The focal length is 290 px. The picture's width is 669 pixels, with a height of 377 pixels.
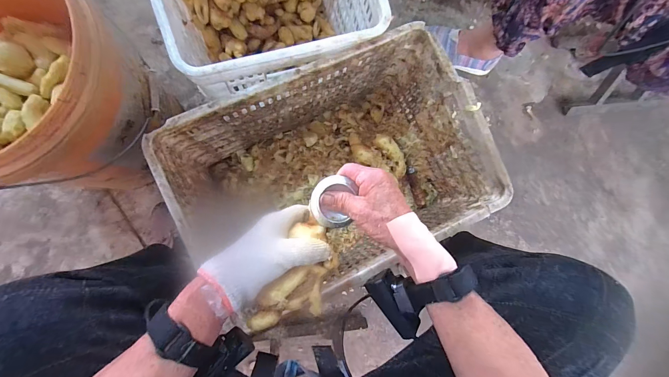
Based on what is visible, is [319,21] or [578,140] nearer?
[319,21]

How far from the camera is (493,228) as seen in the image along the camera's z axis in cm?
78.2

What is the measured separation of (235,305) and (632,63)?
0.805 metres

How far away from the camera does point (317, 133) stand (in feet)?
2.344

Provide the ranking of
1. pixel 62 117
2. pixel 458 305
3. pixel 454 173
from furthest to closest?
1. pixel 454 173
2. pixel 62 117
3. pixel 458 305

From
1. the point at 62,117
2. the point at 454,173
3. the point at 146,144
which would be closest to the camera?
the point at 62,117

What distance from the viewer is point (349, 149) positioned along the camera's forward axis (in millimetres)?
691

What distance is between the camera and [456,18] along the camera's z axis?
83.0cm

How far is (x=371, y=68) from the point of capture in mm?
581

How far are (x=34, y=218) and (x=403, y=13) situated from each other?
103.5 cm

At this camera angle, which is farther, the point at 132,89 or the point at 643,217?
the point at 643,217

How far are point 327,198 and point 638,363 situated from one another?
3.629ft

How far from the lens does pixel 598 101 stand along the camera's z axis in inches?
32.59

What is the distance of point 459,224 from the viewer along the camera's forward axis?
0.479 m

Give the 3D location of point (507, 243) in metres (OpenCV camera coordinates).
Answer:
(0.465, 0.146, 0.785)

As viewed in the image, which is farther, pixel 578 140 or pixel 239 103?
pixel 578 140

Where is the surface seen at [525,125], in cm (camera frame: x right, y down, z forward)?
(54.6, -18.0, 83.6)

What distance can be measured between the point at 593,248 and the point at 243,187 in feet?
3.124

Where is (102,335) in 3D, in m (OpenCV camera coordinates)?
(-0.221, 0.140, 0.280)

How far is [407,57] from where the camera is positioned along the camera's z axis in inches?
23.32

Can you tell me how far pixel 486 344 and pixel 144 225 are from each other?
72.0 cm

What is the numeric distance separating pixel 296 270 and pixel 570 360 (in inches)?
11.12

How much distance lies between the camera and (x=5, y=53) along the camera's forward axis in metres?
0.451
